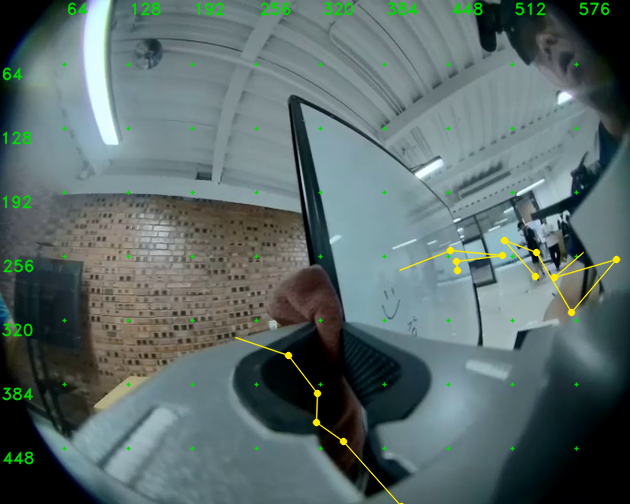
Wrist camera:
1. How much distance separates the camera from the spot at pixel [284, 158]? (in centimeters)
Close to 154 centimetres.
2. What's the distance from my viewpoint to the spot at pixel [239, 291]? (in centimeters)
126 centimetres, roughly.
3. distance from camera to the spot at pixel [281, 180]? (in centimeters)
Roughly 186 centimetres.
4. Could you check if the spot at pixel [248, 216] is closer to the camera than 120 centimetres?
No.
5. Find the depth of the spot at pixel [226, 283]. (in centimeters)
Somewhere near 121 centimetres.
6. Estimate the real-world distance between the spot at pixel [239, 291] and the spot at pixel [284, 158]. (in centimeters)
Roughly 150 centimetres in a straight line.
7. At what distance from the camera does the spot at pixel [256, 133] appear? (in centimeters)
Around 115 centimetres.
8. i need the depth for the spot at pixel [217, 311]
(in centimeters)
It's roughly 110 centimetres from the lens.
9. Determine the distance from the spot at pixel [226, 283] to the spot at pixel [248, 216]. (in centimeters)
72 centimetres or so.
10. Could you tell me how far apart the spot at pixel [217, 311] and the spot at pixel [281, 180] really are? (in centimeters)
About 170 centimetres.
